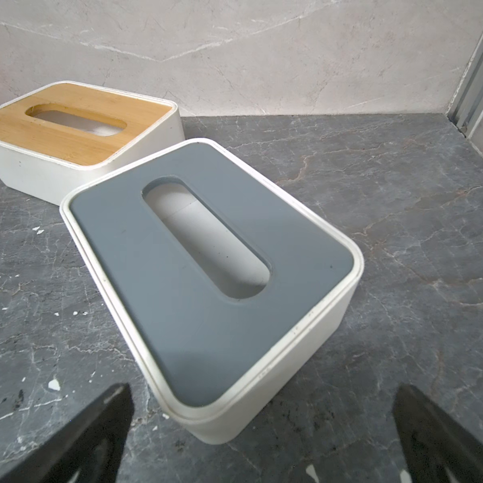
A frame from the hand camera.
- How far is the grey lid located at (207, 334) beyond where the jaws currently end, along the gripper axis?
- About 3.3 cm, forward only.
- lateral offset of the grey lid located at (207, 334) from the gripper fingers?
- 2.9 cm left, more or less.
